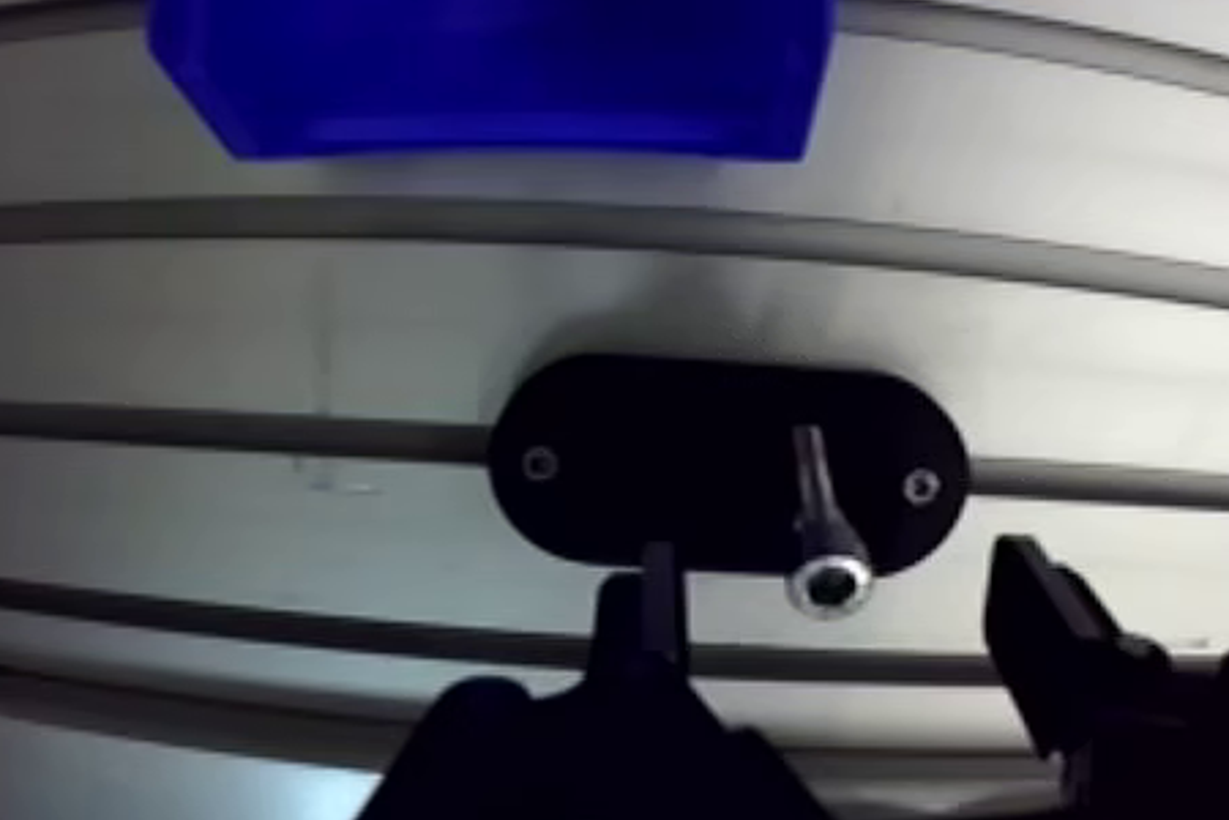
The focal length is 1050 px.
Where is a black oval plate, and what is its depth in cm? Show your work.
Location: (654, 463)
Endpoints: (489, 453), (969, 480)
Size in pixels = √((969 − 489)² + (480 − 453)²) = 481 px
Real size ≈ 10.4 cm
Distance = focal length × real size / size in pixels = 1050 × 10.4 / 481 = 22.7 cm
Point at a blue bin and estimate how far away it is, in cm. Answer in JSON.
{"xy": [495, 50], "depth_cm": 20.1}
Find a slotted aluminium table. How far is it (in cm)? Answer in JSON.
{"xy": [189, 307], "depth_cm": 22.3}
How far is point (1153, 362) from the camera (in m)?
0.224
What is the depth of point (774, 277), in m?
0.220
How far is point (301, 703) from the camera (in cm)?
25.4
